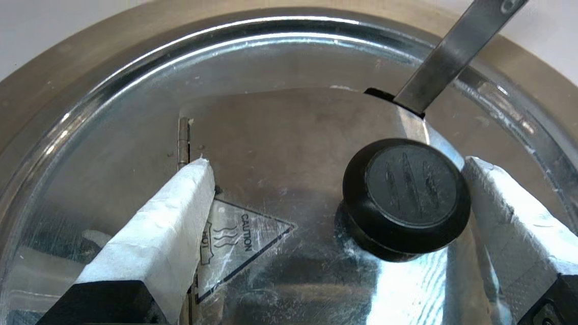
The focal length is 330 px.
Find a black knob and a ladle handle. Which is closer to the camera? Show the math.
Black knob: pixel (406, 199), depth ≈ 10.7 cm
Ladle handle: pixel (452, 50), depth ≈ 14.0 cm
Depths: 10.7 < 14.0
Closer to the camera: black knob
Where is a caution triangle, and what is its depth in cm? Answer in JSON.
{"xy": [244, 237], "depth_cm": 12.5}
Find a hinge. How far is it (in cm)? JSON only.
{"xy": [184, 138], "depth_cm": 14.4}
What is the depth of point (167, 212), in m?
0.099
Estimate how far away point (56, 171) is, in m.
0.135
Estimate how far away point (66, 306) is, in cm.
7.1
